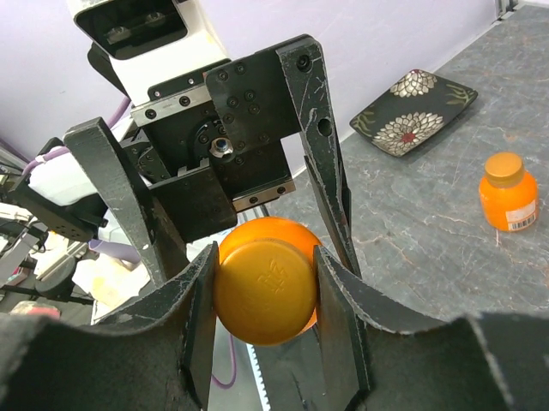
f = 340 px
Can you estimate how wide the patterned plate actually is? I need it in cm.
18.9 centimetres
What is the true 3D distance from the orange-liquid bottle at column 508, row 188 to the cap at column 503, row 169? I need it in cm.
2.8 centimetres
